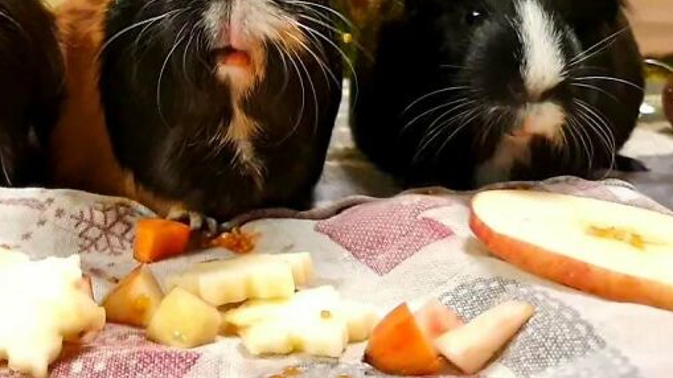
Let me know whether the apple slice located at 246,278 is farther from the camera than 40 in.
No.

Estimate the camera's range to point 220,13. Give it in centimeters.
About 52.6 cm from the camera.

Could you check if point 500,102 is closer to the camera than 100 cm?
Yes.

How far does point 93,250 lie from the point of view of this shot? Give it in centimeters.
Close to 55.4 cm.

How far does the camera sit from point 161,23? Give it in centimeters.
Depth: 54.1 cm.

